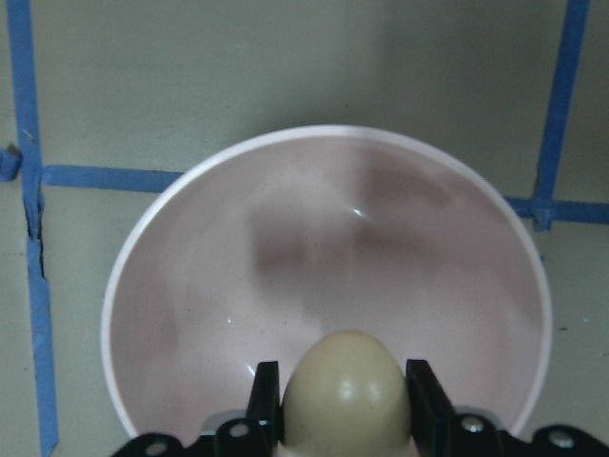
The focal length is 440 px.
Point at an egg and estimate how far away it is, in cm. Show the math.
Location: (345, 399)
Edges: (284, 393), (406, 393)
Apparent size = 406 - 284 = 122 px
Actual size ≈ 3.9 cm
Depth = focal length × actual size / apparent size = 440 × 3.9 / 122 = 14.1 cm
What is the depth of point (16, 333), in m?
0.225
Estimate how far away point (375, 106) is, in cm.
20.5
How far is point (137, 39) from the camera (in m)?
0.196
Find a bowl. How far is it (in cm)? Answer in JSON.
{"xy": [305, 233], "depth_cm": 21.2}
